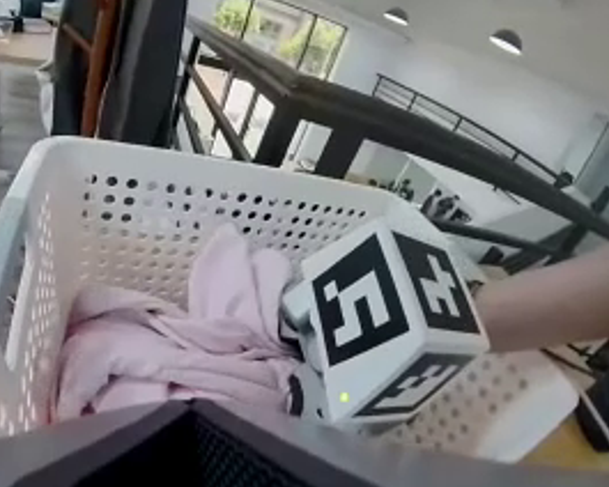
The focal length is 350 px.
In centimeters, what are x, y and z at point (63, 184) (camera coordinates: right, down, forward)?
(-16.4, -4.2, 19.8)

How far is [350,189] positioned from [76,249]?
0.252 meters

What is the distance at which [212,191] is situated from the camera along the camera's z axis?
26.7 cm

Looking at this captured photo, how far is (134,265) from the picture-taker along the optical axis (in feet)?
0.891

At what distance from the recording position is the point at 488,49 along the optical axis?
18.795 feet

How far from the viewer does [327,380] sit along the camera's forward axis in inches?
6.59

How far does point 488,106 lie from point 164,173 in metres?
6.819

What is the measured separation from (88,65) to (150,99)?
16.4 cm

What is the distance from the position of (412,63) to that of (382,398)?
23.073ft

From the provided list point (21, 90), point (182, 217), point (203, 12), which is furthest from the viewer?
point (203, 12)

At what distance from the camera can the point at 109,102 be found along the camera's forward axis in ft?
2.121

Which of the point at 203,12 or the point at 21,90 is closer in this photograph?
the point at 21,90

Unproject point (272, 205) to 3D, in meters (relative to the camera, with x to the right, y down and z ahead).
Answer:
(-0.027, -0.033, 0.303)

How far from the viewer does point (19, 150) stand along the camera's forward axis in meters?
1.607

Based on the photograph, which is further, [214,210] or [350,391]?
[214,210]

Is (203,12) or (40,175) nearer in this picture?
(40,175)

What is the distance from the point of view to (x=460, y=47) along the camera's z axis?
579.7cm

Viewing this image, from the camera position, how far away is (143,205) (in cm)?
24.4

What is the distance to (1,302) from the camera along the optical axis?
0.090m

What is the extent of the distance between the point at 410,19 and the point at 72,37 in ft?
20.645

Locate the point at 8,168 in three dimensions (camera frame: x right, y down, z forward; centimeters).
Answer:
(-160.8, -43.1, 142.5)

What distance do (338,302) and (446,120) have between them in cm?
718.4

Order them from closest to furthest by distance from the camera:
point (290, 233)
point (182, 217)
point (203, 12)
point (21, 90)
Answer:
point (182, 217) → point (290, 233) → point (21, 90) → point (203, 12)
